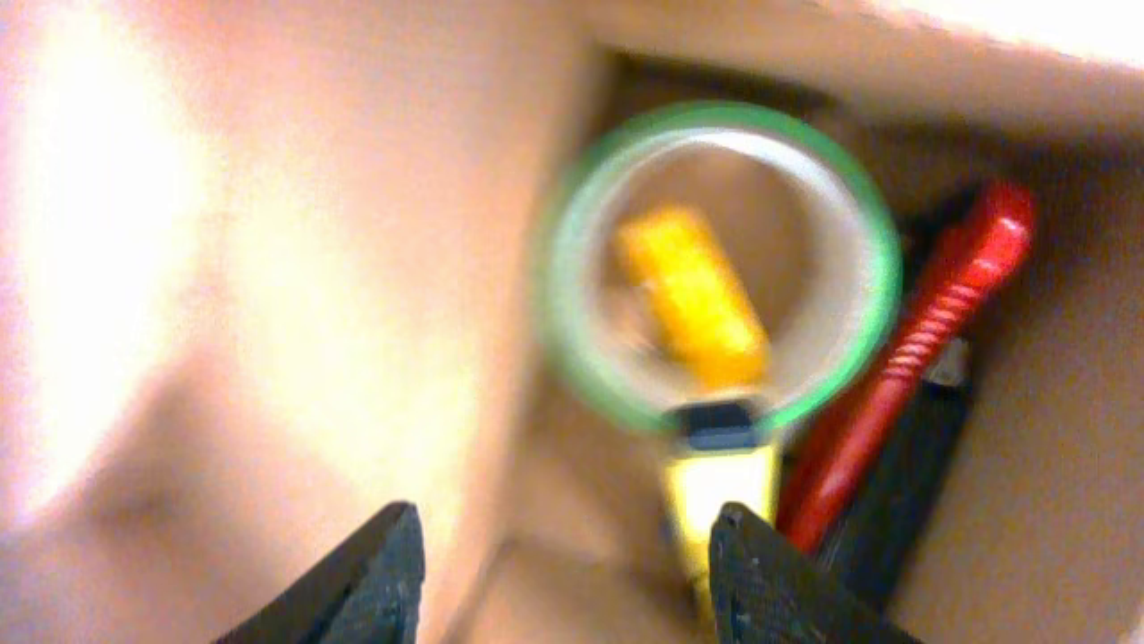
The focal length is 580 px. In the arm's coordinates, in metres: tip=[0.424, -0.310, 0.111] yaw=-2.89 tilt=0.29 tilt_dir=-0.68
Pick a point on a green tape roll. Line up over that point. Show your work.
Green tape roll: at (594, 181)
Where the gripper would land: (614, 387)
Error right in the picture: about -0.008 m
Error up in the picture: about 0.057 m
Picture right, in the arm's axes = (cos(yaw), sin(yaw)) = (cos(-2.89), sin(-2.89)) = (-0.969, -0.249)
Picture up, in the arm's axes = (-sin(yaw), cos(yaw)) = (0.249, -0.969)
Move = error right * picture right + error up * picture up = -0.008 * (-0.969, -0.249) + 0.057 * (0.249, -0.969) = (0.022, -0.053) m
Target = tip + move = (0.424, -0.310) + (0.022, -0.053) = (0.446, -0.363) m
Distance to move = sqrt(0.022^2 + (-0.053)^2) = 0.057 m
Lined up already (within 0.02 m)? 0.057 >= 0.02, so no
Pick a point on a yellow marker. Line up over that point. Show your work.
Yellow marker: at (672, 258)
Where the gripper would land: (614, 387)
Error right in the picture: about 0.014 m
Error up in the picture: about 0.036 m
Picture right, in the arm's axes = (cos(yaw), sin(yaw)) = (cos(-2.89), sin(-2.89)) = (-0.969, -0.249)
Picture up, in the arm's axes = (-sin(yaw), cos(yaw)) = (0.249, -0.969)
Move = error right * picture right + error up * picture up = 0.014 * (-0.969, -0.249) + 0.036 * (0.249, -0.969) = (-0.005, -0.038) m
Target = tip + move = (0.424, -0.310) + (-0.005, -0.038) = (0.419, -0.348) m
Distance to move = sqrt((-0.005)^2 + (-0.038)^2) = 0.038 m
Lined up already (within 0.02 m)? 0.038 >= 0.02, so no
